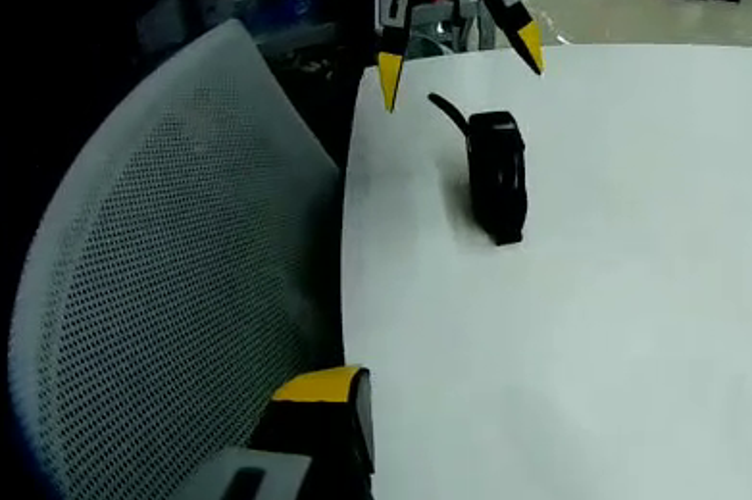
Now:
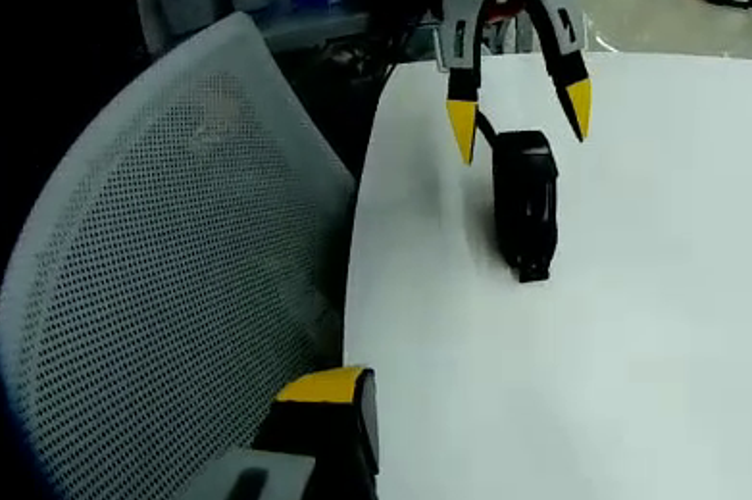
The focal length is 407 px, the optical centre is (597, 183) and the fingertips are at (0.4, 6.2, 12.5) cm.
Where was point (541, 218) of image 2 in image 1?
[511, 186]
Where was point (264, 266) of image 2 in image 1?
[262, 256]
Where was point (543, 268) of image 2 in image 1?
[516, 231]
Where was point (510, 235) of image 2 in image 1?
[484, 205]
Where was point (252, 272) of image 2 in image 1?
[252, 261]
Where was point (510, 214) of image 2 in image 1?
[484, 185]
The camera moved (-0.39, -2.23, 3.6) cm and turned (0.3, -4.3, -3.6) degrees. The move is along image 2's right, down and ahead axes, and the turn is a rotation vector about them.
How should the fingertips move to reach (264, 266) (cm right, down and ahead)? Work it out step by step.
In image 1: (262, 256)
Lens distortion: large, but it has little effect on this depth
Without the rotation = (262, 256) rotated by (-0.3, 4.3, 3.6) degrees = (306, 235)
Parallax in x = 306 − 264 = 42 px
Pixels from centre = 306 − 597 = -291 px
Depth = (focal length × move right − pixels from centre × move ahead) / parallax = (407 × (-0.39) − (-291) × 3.6) / 42 = (-158.73 − (-1047.6)) / 42 = 888.87 / 42 = 21.2 cm
Right of the camera ≈ -23.6 cm
Down from the camera ≈ 5.9 cm
From the fingertips = (right, down, depth) − fingertips = (-23.6, 5.9, 21.2) − (0.4, 6.2, 12.5) = (-24.0, -0.3, 8.7) cm
Would closing now pinch that exact spot? no
